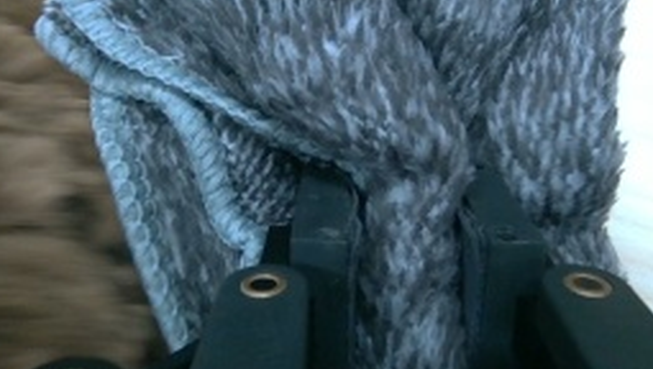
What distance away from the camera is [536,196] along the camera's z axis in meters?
0.098

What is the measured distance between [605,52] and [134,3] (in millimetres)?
88

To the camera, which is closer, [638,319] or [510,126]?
[638,319]

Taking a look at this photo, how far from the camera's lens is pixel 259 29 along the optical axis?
0.087 metres

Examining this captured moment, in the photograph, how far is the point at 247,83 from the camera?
0.089 m

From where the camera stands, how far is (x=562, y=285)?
0.073 meters

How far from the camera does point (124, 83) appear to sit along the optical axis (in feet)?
0.315

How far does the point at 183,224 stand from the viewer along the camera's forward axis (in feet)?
0.324

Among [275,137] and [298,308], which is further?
[275,137]

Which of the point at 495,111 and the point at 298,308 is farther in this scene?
the point at 495,111

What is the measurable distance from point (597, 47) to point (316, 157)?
0.060 metres

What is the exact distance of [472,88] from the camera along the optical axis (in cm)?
10.3

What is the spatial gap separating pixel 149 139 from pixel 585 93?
81 millimetres

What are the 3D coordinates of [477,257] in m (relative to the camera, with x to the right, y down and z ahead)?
(0.022, 0.010, 0.079)

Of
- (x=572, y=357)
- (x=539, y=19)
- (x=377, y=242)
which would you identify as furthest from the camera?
(x=539, y=19)

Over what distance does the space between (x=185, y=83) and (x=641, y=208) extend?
0.127 metres

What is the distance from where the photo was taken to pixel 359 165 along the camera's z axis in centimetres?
8.9

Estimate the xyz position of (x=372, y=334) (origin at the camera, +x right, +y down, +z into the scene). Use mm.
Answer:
(7, 22, 84)

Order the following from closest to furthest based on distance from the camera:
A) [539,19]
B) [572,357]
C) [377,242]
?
[572,357] → [377,242] → [539,19]

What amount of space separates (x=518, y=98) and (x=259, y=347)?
0.069 metres

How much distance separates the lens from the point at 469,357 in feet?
0.274

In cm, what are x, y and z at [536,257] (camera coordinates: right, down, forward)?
(2.9, 1.0, 7.7)
